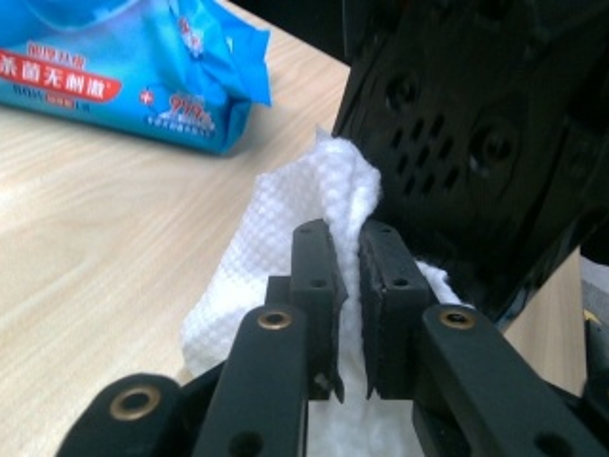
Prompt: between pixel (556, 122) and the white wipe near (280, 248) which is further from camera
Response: the white wipe near (280, 248)

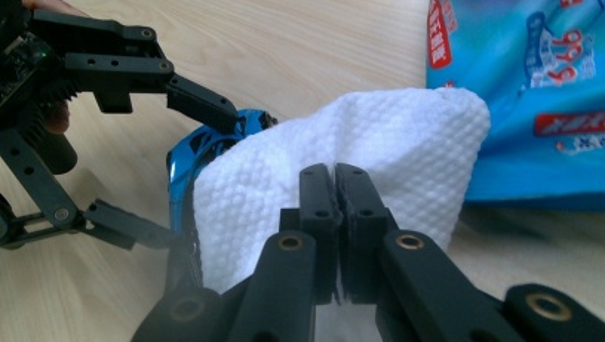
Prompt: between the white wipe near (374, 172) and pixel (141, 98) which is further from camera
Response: pixel (141, 98)

